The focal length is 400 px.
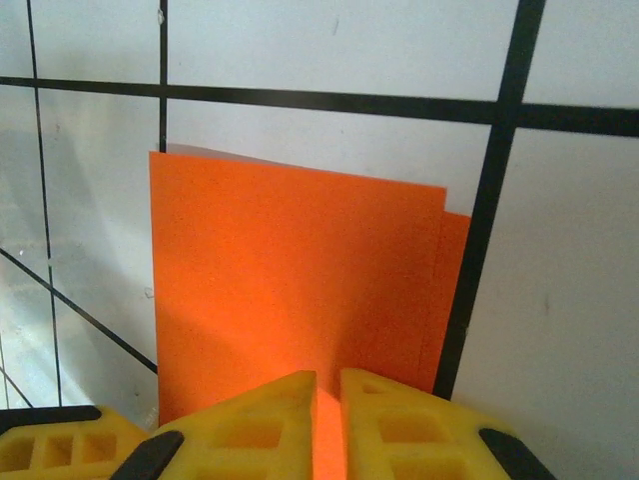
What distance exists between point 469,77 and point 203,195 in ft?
0.256

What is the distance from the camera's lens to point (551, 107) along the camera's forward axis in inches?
2.43

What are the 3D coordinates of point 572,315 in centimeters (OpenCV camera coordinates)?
(4.2, 1.2, 6.4)

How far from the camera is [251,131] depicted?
3.98 inches

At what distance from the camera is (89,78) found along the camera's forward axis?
0.481 feet

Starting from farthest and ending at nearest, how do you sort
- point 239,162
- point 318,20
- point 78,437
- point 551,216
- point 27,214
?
point 27,214 → point 78,437 → point 239,162 → point 318,20 → point 551,216

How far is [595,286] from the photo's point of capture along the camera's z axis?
62mm

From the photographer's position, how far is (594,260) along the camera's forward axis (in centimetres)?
6.1

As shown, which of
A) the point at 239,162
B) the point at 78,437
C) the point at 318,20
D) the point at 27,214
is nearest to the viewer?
the point at 318,20

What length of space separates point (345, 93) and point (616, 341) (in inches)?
2.60

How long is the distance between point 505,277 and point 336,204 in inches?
1.48

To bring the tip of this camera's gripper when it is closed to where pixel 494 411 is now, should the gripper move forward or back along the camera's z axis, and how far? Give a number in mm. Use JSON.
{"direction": "back", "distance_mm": 18}

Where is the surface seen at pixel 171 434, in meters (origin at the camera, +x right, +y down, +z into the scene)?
(-0.024, 0.031, 0.064)

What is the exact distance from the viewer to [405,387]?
7.8 centimetres

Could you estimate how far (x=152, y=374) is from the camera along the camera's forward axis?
0.152m

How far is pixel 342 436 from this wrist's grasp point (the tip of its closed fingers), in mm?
15

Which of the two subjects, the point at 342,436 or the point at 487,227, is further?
the point at 342,436

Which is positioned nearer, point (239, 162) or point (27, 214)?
point (239, 162)

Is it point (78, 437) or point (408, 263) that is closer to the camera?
point (408, 263)

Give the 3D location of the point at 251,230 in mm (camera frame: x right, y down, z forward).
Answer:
(-18, -4, 106)

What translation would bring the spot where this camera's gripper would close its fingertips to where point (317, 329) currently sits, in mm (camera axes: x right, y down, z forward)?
(-3, -13, 5)

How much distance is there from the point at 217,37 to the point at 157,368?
0.117 metres

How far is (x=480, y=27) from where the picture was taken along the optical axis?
0.066 m

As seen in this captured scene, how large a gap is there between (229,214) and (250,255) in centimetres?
1.3

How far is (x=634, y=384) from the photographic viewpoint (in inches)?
2.39

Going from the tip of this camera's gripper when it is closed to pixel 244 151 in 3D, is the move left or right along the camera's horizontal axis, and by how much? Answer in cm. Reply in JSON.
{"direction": "left", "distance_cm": 2.2}
